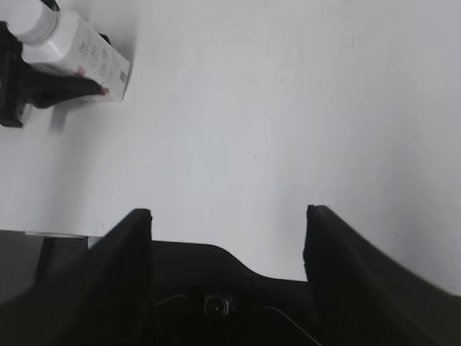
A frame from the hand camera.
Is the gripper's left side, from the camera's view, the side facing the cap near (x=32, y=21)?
yes
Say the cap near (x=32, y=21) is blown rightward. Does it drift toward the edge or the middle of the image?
the middle
